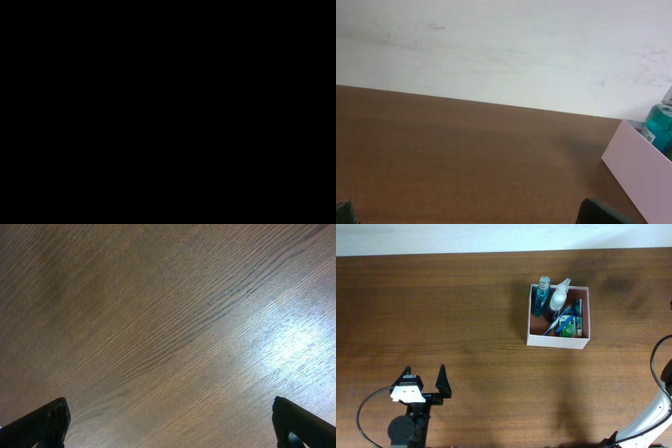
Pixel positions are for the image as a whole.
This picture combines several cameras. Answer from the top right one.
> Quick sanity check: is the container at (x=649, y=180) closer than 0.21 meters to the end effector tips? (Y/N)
N.
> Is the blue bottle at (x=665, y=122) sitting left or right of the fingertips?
Right.
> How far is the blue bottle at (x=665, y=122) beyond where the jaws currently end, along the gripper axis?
About 26.4 centimeters.
